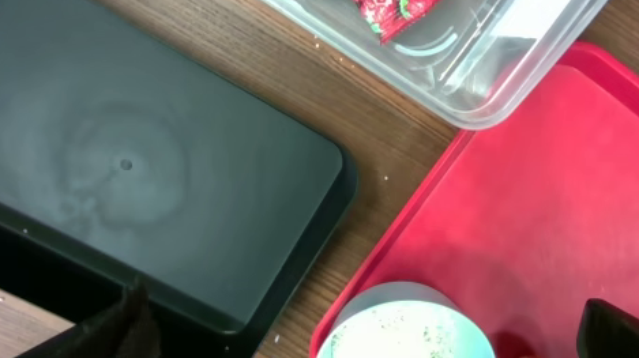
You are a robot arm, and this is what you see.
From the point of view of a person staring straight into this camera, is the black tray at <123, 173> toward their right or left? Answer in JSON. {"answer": "right"}
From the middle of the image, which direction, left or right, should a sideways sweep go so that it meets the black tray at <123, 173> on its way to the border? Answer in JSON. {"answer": "left"}
